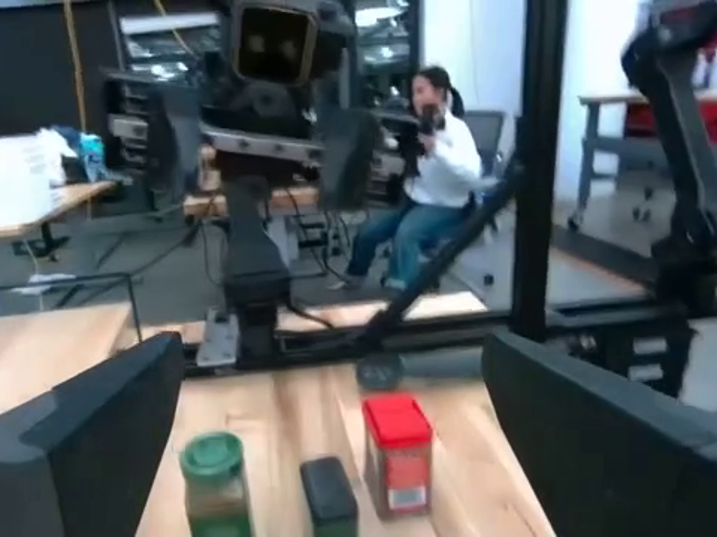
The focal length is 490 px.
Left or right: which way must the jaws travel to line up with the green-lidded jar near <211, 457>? left
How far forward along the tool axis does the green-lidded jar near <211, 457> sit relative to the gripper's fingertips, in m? approximately 0.175m
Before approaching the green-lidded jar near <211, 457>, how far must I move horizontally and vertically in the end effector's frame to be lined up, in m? left 0.070m, down 0.180m
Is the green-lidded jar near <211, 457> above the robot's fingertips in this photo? no
